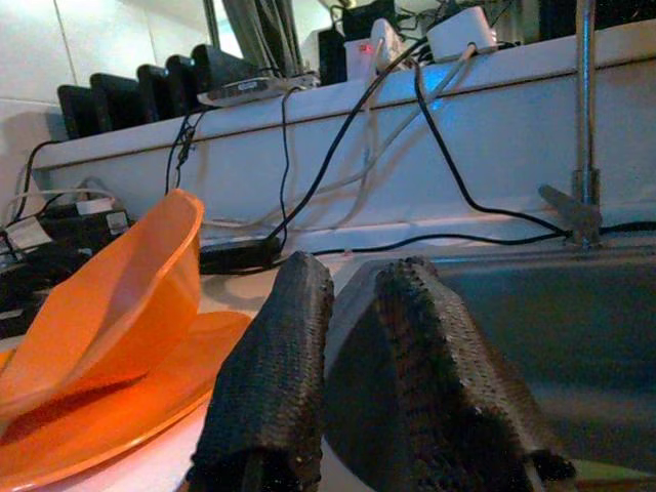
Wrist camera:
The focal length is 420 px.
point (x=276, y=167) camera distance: 61.5 cm
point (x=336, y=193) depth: 60.5 cm
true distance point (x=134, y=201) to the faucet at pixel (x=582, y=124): 68.9 cm
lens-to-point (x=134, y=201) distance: 73.0 cm
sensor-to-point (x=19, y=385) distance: 30.8 cm
